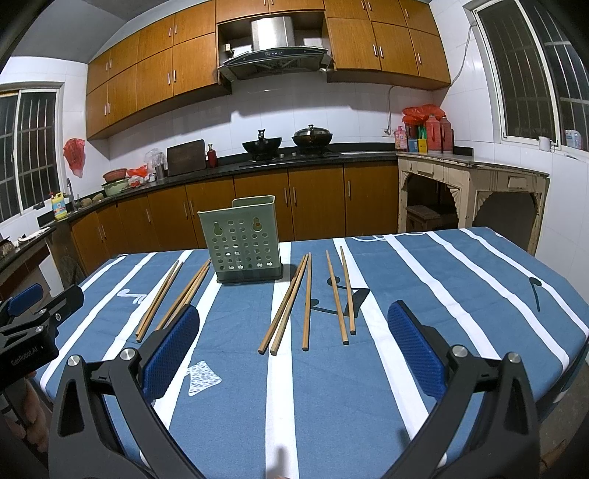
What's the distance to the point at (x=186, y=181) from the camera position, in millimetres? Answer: 1485 millimetres.
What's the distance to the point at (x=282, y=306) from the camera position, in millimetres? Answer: 333 millimetres.
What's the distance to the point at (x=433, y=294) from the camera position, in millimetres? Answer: 311 millimetres.
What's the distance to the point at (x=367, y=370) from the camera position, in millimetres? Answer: 212 millimetres.
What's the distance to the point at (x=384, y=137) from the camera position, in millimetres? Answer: 1872 millimetres.
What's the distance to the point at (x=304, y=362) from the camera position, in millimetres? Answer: 235 millimetres.
